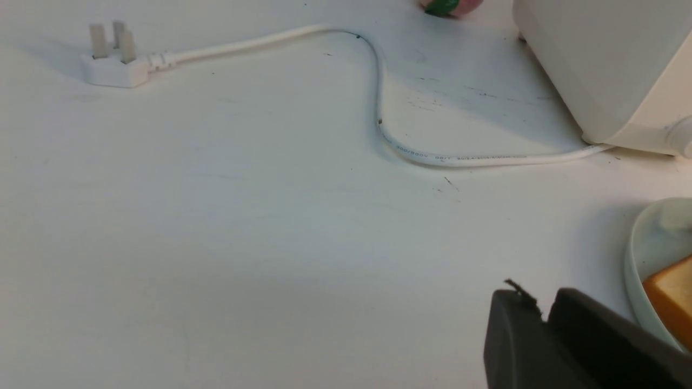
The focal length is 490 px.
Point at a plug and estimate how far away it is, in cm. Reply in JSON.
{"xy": [114, 68], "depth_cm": 29.4}
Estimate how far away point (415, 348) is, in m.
0.22
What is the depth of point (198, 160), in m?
0.27
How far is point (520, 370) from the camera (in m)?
0.09
